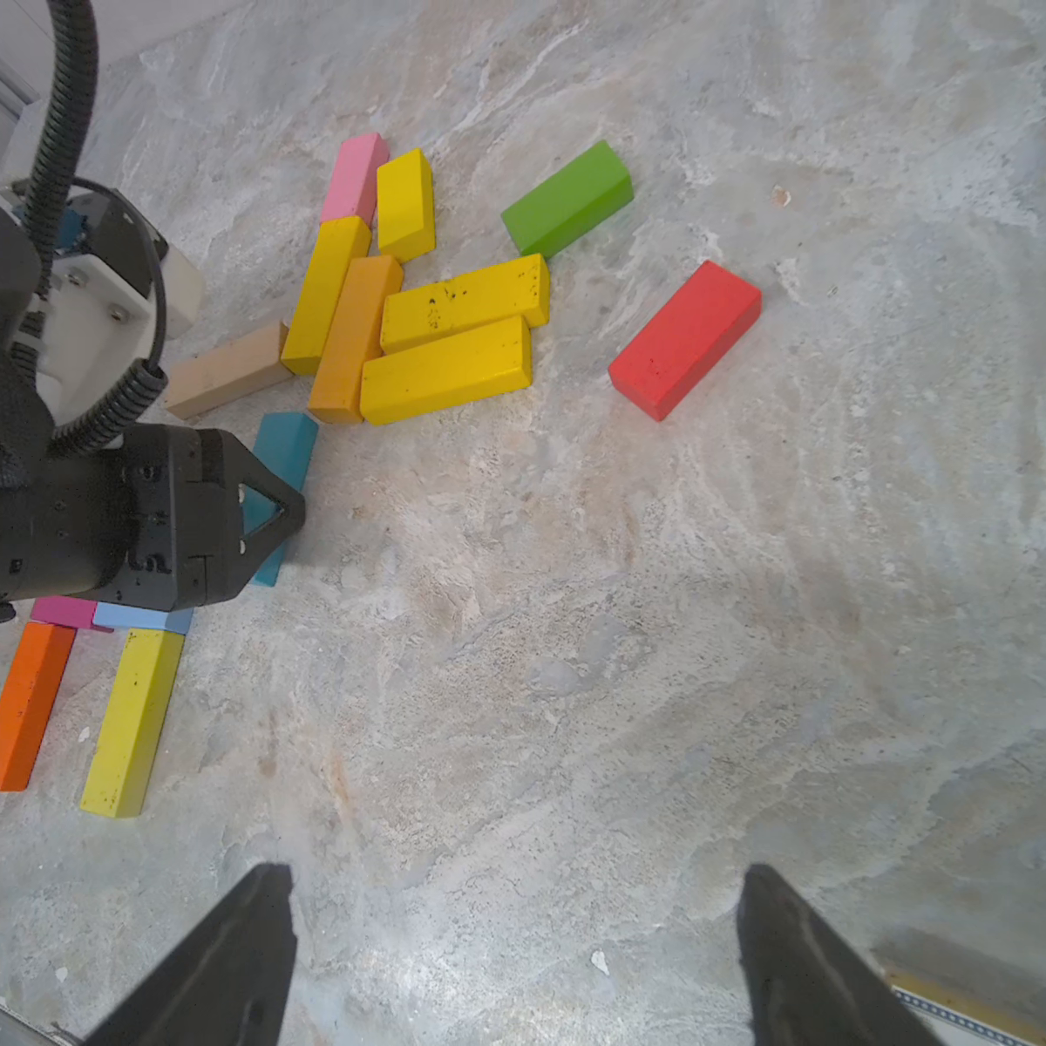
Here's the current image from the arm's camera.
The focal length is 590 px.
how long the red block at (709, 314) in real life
6.4 centimeters

